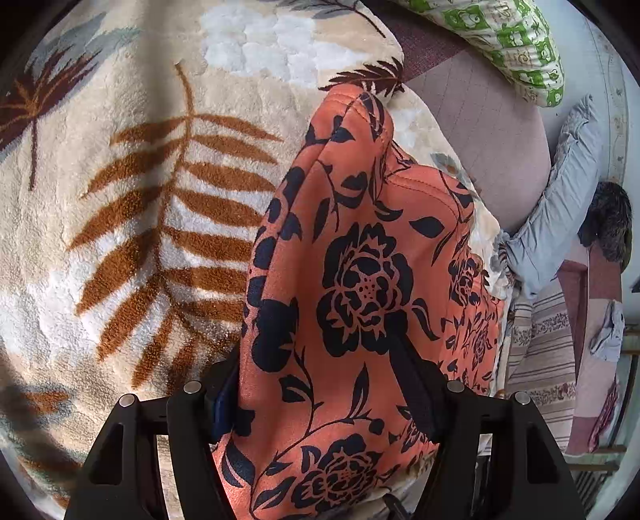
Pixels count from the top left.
So how far away from us is the surface at <272, 481> in this picture? A rough figure will do. Answer in a sentence. Answer: The depth is 9cm.
farther from camera: the surface at <431, 199> or the surface at <307, 459>? Tell me briefly. Answer: The surface at <431, 199>.
The surface at <503, 237> or the surface at <323, 382>: which one is nearer the camera? Answer in a sentence. Answer: The surface at <323, 382> is in front.
please estimate depth for the surface at <180, 229>
A rough figure will do. Tell me briefly. Answer: Estimated at 10cm.
Say the depth of the surface at <271, 423>. A rough figure will do. Tell me briefly. Answer: Roughly 9cm.
